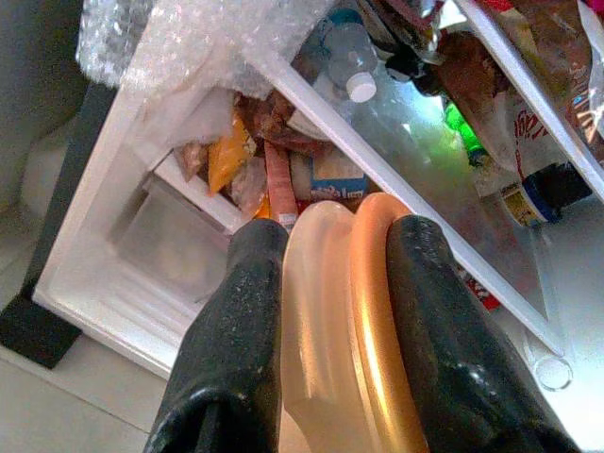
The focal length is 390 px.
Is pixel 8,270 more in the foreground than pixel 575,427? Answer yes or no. No.
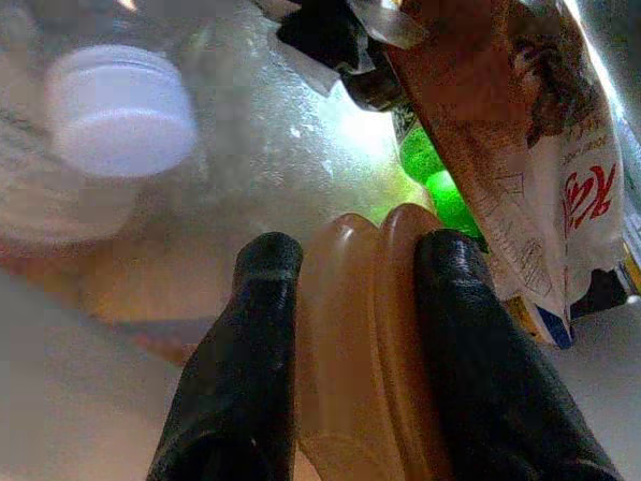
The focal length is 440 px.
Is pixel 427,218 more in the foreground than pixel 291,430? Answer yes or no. No.
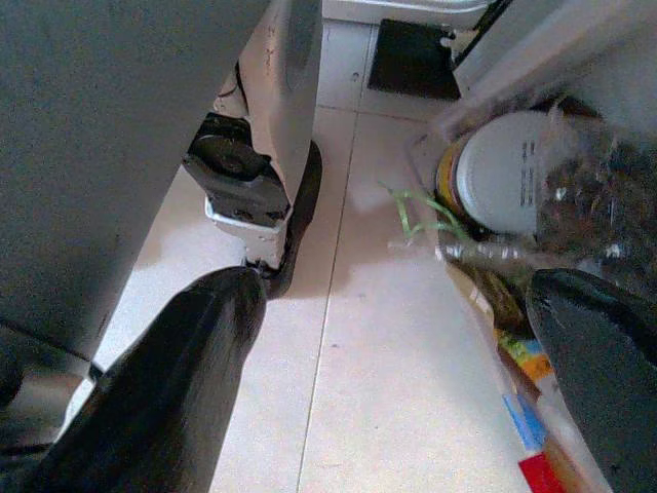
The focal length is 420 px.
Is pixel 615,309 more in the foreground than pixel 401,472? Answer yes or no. Yes.
